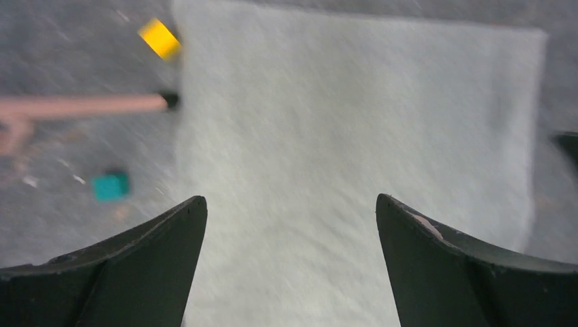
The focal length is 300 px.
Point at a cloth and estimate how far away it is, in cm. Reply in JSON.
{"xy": [345, 108], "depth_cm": 36.6}
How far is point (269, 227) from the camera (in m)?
0.366
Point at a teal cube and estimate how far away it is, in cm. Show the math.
Position in the image: (111, 187)
Opposite edges: (109, 173), (113, 200)
Size in the image = sqrt((113 - 109)^2 + (200 - 173)^2) = 27 px
Real size ≈ 2.9 cm
Depth = focal length * real size / size in the image = 300 * 2.9 / 27 = 32.2 cm
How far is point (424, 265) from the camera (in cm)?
9.4
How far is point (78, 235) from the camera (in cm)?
33.2
